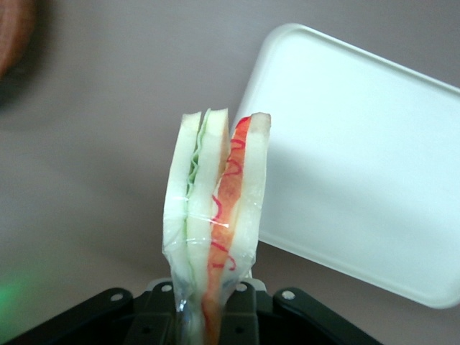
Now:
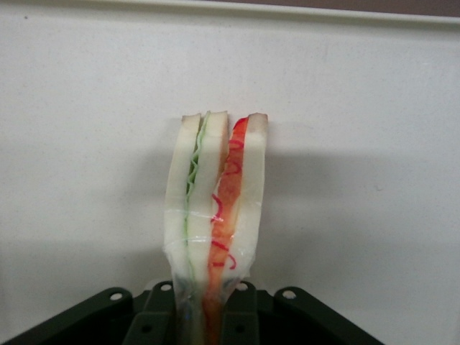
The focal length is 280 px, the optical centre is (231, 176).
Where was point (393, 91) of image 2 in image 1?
out of view
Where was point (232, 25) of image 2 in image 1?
[412, 80]
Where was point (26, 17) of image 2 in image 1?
[315, 43]
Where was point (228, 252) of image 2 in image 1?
moved
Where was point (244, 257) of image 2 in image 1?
moved
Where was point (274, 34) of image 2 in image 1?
[432, 91]
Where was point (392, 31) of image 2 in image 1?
out of view
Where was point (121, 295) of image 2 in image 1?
on the gripper
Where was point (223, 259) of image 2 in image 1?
moved
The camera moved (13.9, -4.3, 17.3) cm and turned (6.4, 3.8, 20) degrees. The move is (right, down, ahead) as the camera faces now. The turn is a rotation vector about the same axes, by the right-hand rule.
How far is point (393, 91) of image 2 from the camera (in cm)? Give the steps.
Same point in image 1: out of view, so can't triangulate
Depth: about 17.7 cm
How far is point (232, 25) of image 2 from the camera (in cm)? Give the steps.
Same point in image 1: (412, 80)
Lens distortion: small
With the camera's turn undone = (412, 80) rotated by (-6.4, -3.8, -20) degrees = (346, 68)
Parallax in x = 346 - 232 = 114 px
Pixels from centre = 346 - 231 = 115 px
Depth = (focal length * move right - pixels from centre * move ahead) / parallax = (280 * 13.9 - 115 * 17.3) / 114 = (3892 - 1989.5) / 114 = 1902.5 / 114 = 16.7 cm
